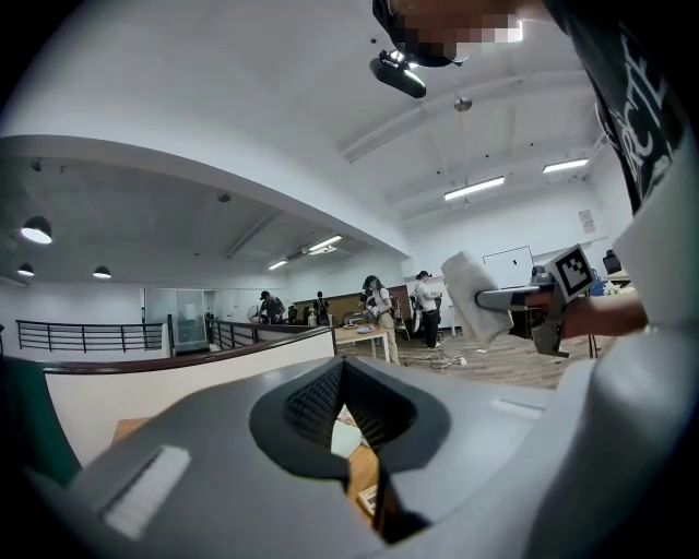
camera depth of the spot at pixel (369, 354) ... 3.48 metres
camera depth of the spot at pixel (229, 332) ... 3.33 metres
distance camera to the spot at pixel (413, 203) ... 3.81 metres
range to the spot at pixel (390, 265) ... 5.00 metres
